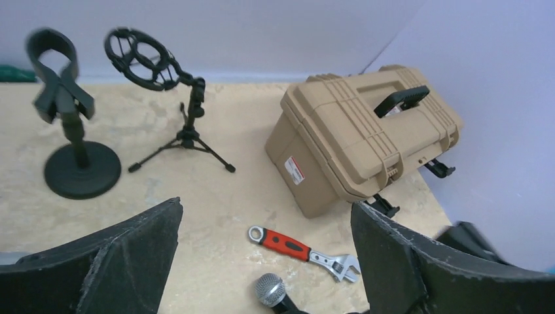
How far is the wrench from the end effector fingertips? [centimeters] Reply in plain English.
The distance from the fingertips to the wrench is 41.8 cm.
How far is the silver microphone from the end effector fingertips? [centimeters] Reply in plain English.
The distance separating the silver microphone from the fingertips is 36.9 cm.
